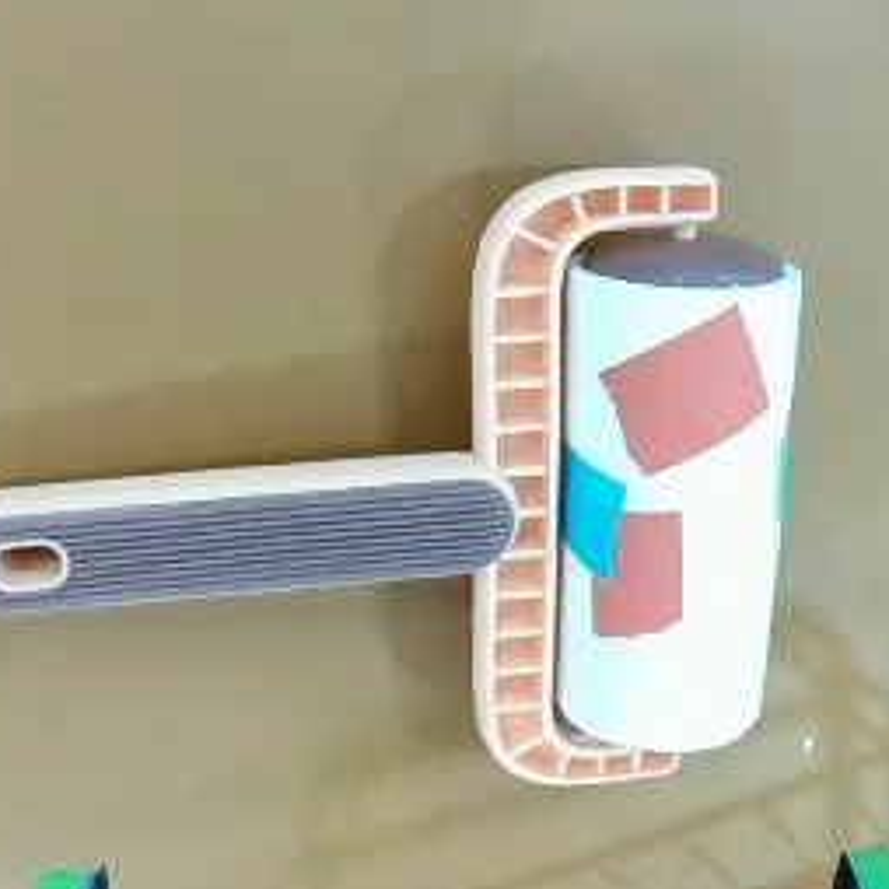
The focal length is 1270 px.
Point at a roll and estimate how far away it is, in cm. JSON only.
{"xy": [680, 327], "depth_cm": 22.7}
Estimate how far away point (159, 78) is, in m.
0.226
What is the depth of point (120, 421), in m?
0.250
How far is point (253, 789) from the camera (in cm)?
29.2
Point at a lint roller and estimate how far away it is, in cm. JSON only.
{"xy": [610, 519], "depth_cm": 25.0}
